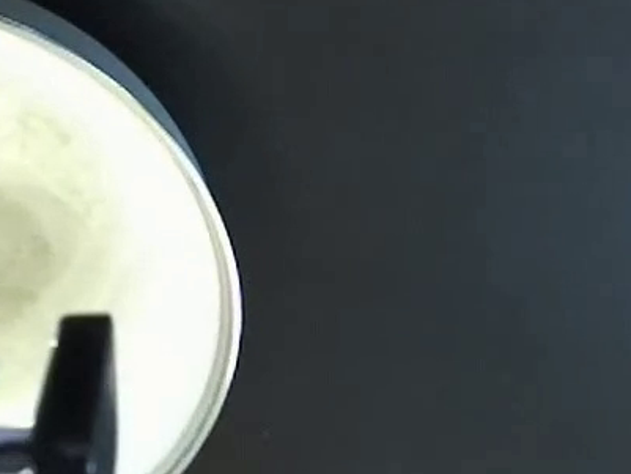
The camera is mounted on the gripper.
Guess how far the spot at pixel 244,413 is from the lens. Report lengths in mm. About 588 millimetres from the camera.
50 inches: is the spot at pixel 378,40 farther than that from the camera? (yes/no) no
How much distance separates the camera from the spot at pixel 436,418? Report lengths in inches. Approximately 23.9 inches.
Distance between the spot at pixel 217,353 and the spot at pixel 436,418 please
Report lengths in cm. 17.0 centimetres
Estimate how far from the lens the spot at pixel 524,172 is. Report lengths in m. 0.550 metres from the camera.
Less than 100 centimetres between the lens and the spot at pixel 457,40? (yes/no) yes
